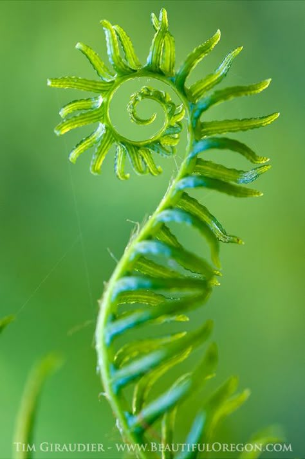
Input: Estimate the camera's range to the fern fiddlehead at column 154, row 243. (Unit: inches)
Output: Relative to the camera, the fern fiddlehead at column 154, row 243 sits at a depth of 7.0 in.
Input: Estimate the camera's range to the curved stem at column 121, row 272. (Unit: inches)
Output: Relative to the camera, the curved stem at column 121, row 272 sits at a depth of 7.2 in.
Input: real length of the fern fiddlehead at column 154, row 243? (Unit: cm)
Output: Physically, the fern fiddlehead at column 154, row 243 is about 10.8 cm in length.
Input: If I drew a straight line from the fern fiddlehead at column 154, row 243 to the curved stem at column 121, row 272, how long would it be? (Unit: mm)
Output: A straight line from the fern fiddlehead at column 154, row 243 to the curved stem at column 121, row 272 would be 11 mm long.
